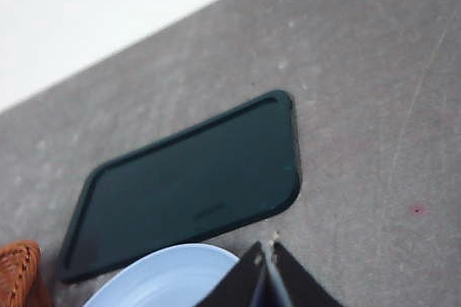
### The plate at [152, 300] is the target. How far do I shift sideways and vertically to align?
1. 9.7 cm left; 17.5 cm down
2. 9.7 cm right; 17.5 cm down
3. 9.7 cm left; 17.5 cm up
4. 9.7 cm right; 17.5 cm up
1

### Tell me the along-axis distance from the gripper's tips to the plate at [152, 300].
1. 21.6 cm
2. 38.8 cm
1

